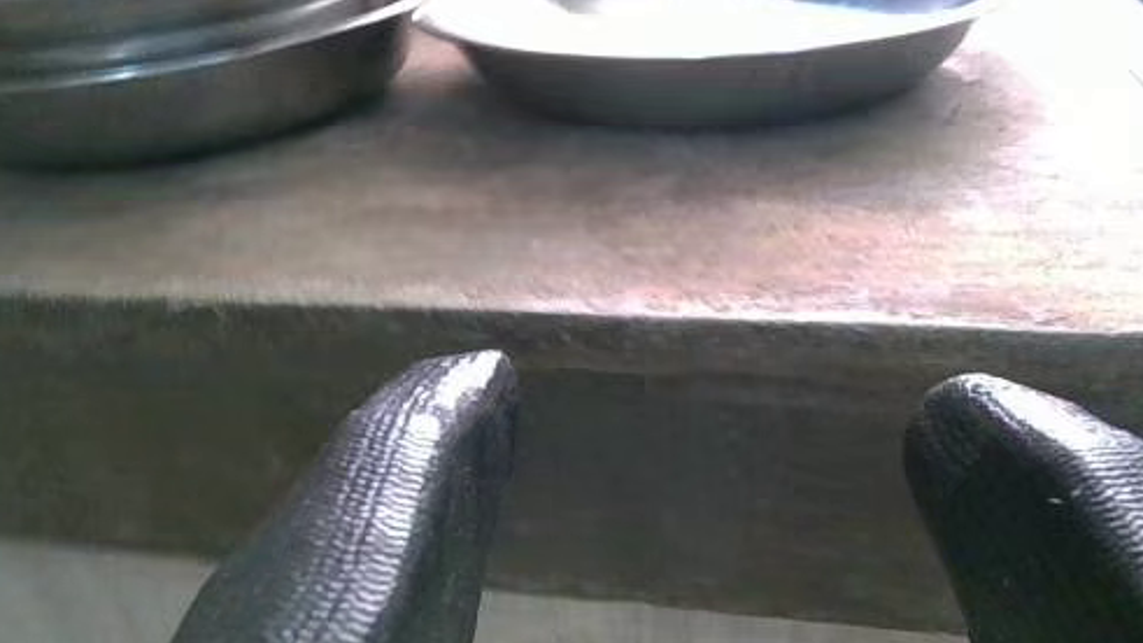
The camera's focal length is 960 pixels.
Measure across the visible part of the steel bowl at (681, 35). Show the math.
Physical span: about 14.2 cm
Endpoints: (471, 59), (989, 1)
Apparent span = sqrt((989 - 471)^2 + (59 - 1)^2) = 521 px
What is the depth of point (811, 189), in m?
0.23
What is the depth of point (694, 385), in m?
0.18
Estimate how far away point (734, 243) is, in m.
0.20
